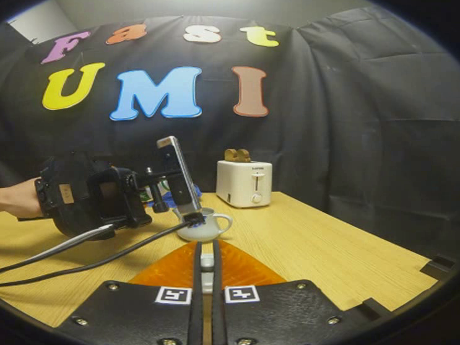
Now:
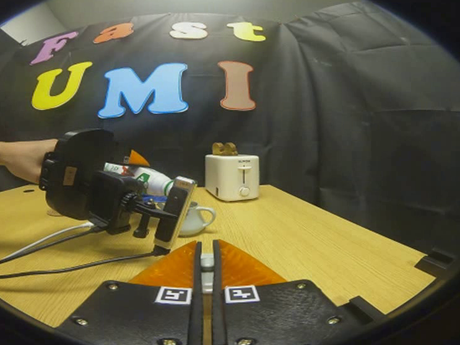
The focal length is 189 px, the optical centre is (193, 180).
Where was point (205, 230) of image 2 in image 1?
[219, 237]
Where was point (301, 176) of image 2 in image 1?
[311, 184]
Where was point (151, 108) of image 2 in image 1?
[164, 111]
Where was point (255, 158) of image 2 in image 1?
[268, 166]
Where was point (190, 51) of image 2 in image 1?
[204, 55]
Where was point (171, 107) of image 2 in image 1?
[185, 111]
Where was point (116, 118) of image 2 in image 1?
[129, 121]
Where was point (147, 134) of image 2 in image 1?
[159, 137]
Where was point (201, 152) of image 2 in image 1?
[213, 158]
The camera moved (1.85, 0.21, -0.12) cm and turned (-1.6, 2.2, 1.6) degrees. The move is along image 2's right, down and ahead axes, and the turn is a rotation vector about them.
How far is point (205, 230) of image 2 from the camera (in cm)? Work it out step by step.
In image 1: (219, 237)
Lens distortion: too large to triangulate
Depth ≈ 35.9 cm
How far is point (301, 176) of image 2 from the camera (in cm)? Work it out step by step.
In image 1: (311, 184)
Lens distortion: too large to triangulate
Depth ≈ 70.1 cm
